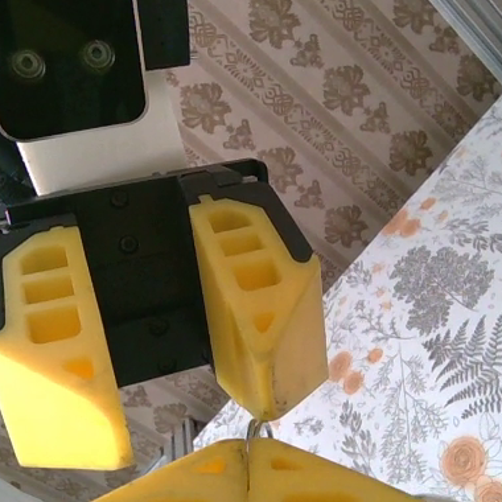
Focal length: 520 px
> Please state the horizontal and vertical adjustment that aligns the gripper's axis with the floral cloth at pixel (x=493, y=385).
21.5 cm right / 20.3 cm down
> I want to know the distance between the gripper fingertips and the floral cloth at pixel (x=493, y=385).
approximately 40.7 cm
